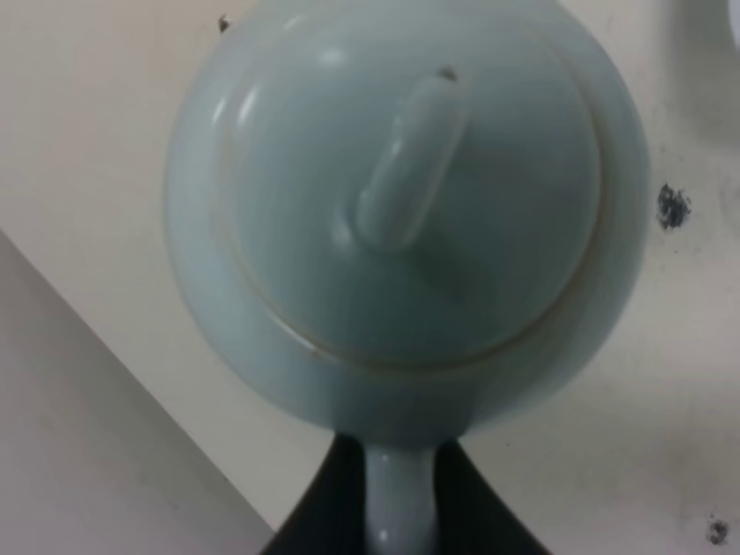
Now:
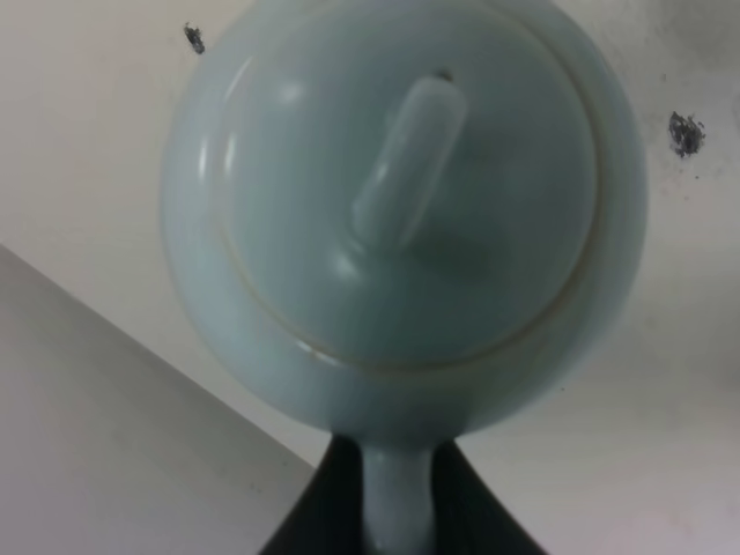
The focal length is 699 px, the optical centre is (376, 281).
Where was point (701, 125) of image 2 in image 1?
[688, 201]
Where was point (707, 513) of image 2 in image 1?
out of view
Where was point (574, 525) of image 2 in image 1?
out of view
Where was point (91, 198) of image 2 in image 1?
[80, 171]
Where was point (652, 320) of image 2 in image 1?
[608, 388]
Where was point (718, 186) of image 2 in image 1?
[694, 263]
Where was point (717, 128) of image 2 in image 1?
[703, 207]
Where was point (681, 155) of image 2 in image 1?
[665, 227]
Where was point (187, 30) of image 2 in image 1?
[221, 22]
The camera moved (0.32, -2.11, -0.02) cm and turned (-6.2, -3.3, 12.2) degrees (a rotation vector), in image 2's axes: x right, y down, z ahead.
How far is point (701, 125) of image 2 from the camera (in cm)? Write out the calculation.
In image 1: (688, 201)
Lens distortion: small
With the camera's turn undone = (688, 201) rotated by (6.2, 3.3, -12.2) degrees = (712, 48)
Shift in y = 48 - 125 = -77 px
Pixels from centre = 48 - 281 = -233 px
Depth = (focal length × move down - pixels from centre × move ahead) / shift = (699 × (-2.11) - (-233) × (-0.02)) / (-77) = (-1474.89 - 4.66) / (-77) = -1479.55 / (-77) = 19.2 cm
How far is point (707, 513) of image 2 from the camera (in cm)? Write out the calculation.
In image 1: out of view, so can't triangulate
Depth ≈ 27.1 cm
